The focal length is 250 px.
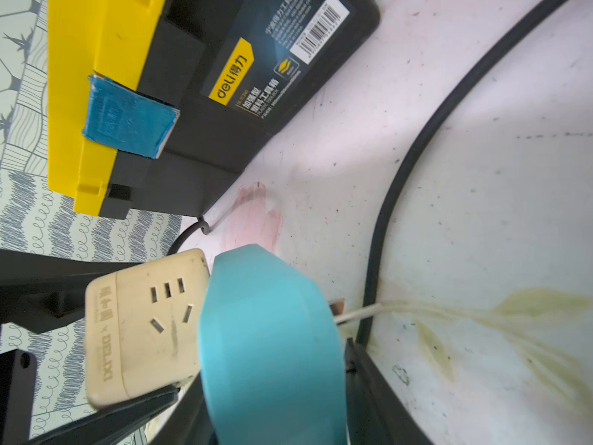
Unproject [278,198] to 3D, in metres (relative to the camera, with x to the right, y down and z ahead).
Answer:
(-0.019, -0.022, 0.248)

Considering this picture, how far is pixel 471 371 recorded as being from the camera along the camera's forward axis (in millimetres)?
120

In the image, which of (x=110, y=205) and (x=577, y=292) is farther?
(x=110, y=205)

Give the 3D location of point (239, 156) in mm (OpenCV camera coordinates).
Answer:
(-65, -70, 277)

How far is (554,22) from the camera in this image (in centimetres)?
11.5

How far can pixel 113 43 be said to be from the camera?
14.0cm

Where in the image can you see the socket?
(146, 334)

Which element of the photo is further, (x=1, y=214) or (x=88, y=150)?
(x=1, y=214)

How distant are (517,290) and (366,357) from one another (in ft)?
0.254

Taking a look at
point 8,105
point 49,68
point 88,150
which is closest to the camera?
point 49,68

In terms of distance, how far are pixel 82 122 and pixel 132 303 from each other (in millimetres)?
166

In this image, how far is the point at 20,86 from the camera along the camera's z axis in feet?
1.127

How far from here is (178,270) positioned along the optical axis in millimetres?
127

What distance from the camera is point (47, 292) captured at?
124 millimetres

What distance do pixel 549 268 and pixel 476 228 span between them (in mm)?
29

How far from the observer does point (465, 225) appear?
129 mm

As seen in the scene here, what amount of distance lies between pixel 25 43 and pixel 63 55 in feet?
1.156

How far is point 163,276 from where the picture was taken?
0.124 metres
